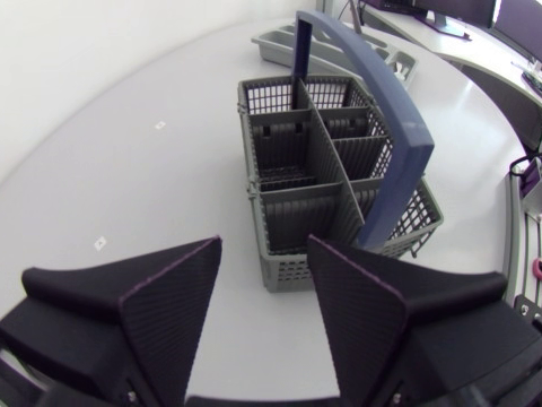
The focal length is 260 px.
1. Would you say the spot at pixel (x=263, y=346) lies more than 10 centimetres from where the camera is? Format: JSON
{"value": true}
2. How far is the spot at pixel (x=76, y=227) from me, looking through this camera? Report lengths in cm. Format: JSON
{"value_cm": 29.8}
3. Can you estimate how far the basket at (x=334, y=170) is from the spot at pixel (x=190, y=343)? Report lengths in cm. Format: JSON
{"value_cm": 18.6}
